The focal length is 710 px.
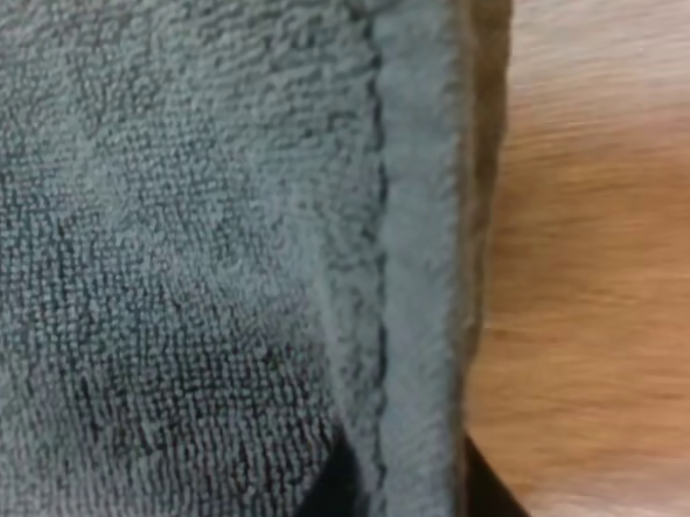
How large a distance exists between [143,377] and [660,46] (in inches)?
4.81

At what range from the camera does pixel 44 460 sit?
0.153 meters

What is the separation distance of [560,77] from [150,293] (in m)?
0.093

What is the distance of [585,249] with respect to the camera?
147 mm

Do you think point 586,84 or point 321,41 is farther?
point 586,84

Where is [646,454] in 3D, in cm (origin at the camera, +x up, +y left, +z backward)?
(-4.3, -6.6, -15.6)

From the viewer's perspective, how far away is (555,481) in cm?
15.8

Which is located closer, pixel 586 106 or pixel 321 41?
pixel 321 41

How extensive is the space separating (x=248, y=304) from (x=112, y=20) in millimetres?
58

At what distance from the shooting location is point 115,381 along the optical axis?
0.148 metres

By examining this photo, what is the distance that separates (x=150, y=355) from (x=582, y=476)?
97 millimetres

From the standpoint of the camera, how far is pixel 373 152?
0.361ft

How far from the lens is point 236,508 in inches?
5.97

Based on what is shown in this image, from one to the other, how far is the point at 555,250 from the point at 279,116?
0.065 m

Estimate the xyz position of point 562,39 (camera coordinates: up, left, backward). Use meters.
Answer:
(0.042, -0.042, -0.138)

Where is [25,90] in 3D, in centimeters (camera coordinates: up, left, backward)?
(3.3, 6.2, -14.0)

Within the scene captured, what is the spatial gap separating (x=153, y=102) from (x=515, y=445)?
104mm

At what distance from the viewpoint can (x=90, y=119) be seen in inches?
5.48

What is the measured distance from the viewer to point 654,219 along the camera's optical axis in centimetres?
14.6

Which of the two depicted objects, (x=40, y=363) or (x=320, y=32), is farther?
(x=40, y=363)

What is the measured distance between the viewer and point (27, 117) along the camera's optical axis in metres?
0.142
